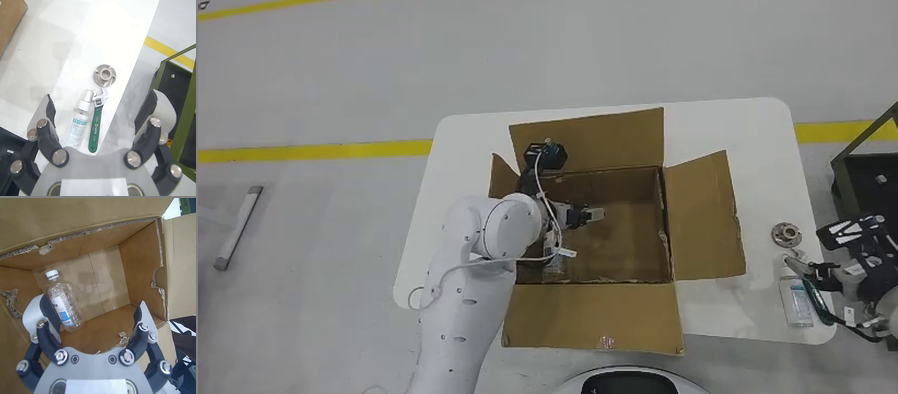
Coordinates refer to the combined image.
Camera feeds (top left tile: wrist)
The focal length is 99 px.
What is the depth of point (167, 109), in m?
0.08
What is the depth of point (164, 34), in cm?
96.7
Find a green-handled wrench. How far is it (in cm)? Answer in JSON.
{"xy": [96, 122], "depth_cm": 23.4}
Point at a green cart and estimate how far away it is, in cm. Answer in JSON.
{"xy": [190, 108], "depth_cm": 43.2}
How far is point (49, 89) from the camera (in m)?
0.24
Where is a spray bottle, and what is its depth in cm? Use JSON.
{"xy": [80, 120], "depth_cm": 20.5}
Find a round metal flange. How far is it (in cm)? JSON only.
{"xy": [105, 74], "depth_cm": 24.6}
